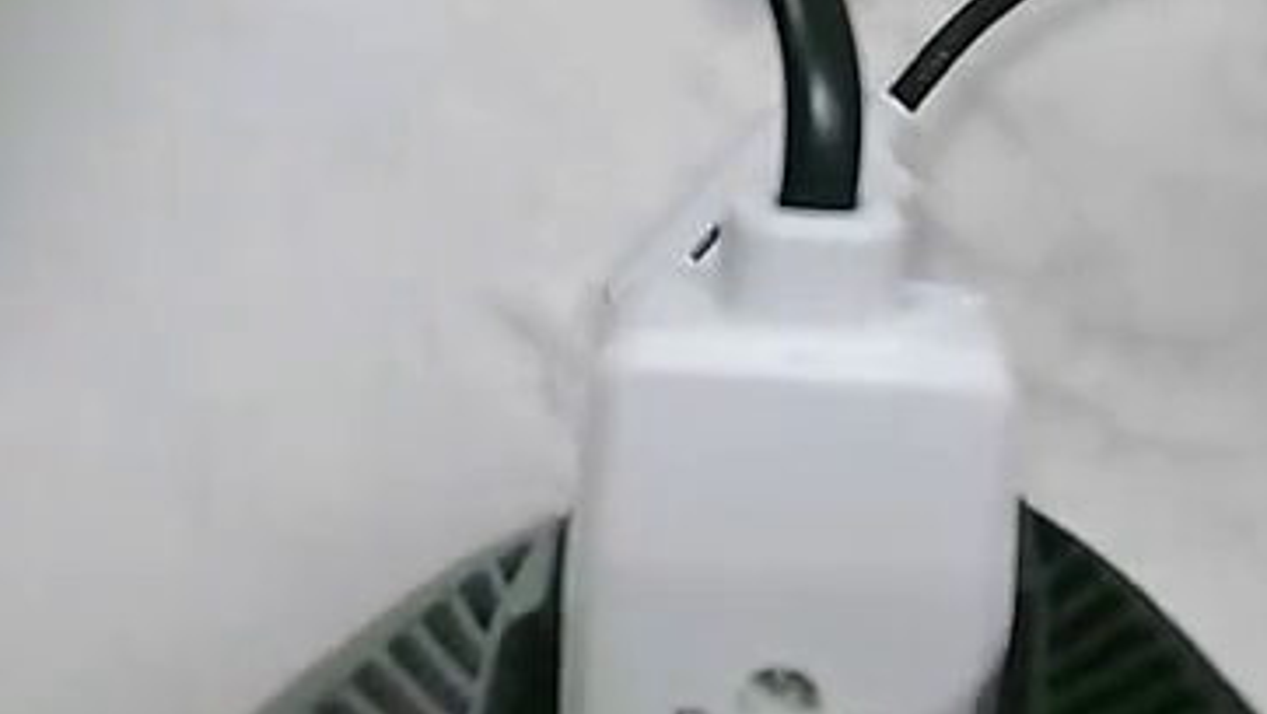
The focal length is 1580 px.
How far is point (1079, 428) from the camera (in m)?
0.251
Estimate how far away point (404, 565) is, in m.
0.294
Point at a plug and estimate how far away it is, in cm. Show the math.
Position in the image: (799, 512)
Edges: (564, 580), (1012, 603)
Size in the image = sqrt((1012 - 564)**2 + (603 - 580)**2) = 449 px
Actual size ~ 3.1 cm
Depth = focal length * actual size / size in the image = 1580 * 3.1 / 449 = 10.9 cm
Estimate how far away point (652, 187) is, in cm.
27.9
